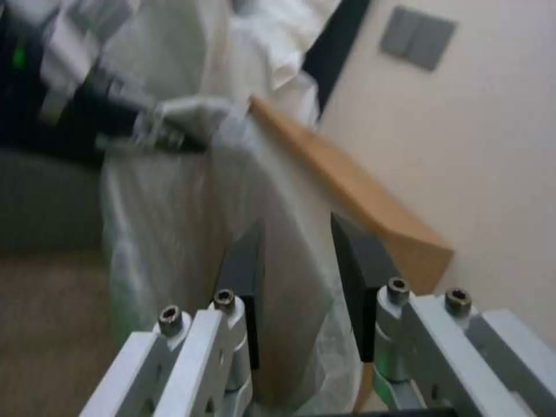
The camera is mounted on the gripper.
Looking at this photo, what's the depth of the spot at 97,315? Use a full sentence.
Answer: In camera coordinates, the spot at 97,315 has a depth of 0.582 m.
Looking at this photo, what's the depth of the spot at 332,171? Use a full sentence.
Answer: In camera coordinates, the spot at 332,171 has a depth of 0.463 m.
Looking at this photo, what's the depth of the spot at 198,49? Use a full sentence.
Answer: In camera coordinates, the spot at 198,49 has a depth of 0.463 m.
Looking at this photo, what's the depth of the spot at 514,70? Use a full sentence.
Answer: In camera coordinates, the spot at 514,70 has a depth of 0.559 m.
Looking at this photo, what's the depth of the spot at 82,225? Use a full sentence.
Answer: In camera coordinates, the spot at 82,225 has a depth of 0.627 m.
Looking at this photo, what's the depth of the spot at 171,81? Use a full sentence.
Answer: In camera coordinates, the spot at 171,81 has a depth of 0.525 m.
